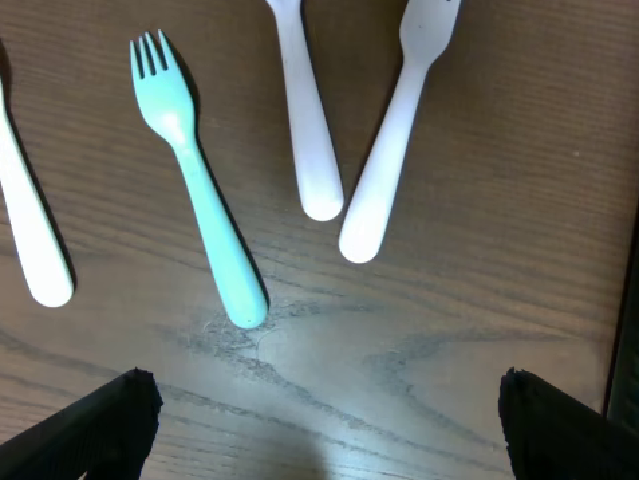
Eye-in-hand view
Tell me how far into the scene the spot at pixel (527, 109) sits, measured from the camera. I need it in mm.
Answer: Roughly 223 millimeters.
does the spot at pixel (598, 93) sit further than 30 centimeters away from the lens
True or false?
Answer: False.
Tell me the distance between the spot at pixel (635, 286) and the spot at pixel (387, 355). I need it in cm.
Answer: 14.0 centimeters or so.
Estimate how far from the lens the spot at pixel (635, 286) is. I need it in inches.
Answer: Roughly 9.1 inches from the viewpoint.
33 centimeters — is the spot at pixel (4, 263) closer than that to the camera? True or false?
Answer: True.
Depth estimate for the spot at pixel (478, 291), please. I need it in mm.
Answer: The depth is 238 millimeters.
